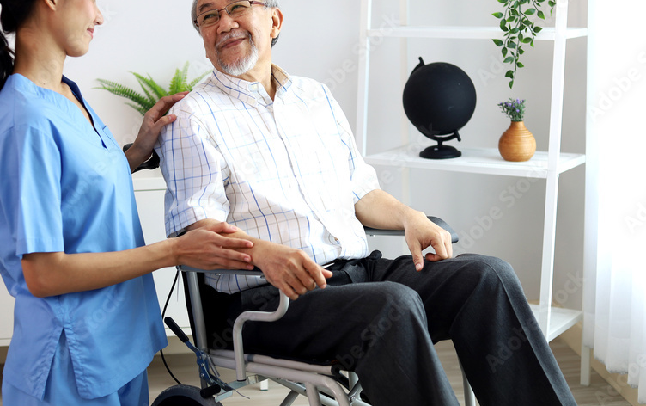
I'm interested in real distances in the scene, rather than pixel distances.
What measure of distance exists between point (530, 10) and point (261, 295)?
1.22m

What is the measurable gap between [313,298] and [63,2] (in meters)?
0.73

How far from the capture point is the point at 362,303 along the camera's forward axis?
1.41 meters

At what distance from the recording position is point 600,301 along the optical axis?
2367 mm

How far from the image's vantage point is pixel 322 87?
198 cm

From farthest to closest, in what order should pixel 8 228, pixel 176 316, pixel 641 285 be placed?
pixel 176 316
pixel 641 285
pixel 8 228

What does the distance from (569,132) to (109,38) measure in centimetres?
169

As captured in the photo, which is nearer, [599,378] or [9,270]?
[9,270]

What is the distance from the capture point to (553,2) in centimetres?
216

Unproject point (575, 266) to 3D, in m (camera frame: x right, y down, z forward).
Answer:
(0.93, 0.23, 2.79)

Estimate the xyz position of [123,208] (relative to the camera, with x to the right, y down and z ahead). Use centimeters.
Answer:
(-39, 1, 144)

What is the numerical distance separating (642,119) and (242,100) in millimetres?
1096

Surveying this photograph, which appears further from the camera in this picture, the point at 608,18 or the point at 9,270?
the point at 608,18

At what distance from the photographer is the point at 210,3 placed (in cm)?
177

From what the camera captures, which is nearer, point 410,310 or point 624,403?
point 410,310

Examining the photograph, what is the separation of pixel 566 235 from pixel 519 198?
0.23m

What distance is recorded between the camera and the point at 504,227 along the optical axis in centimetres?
294

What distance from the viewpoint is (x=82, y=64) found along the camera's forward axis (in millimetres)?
2640

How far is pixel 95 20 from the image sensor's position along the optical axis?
141 centimetres

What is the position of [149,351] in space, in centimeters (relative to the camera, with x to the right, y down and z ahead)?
(-35, 30, 150)

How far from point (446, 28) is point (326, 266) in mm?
1029

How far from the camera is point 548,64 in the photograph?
9.06ft

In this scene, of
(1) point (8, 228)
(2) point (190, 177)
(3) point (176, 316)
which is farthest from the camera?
(3) point (176, 316)
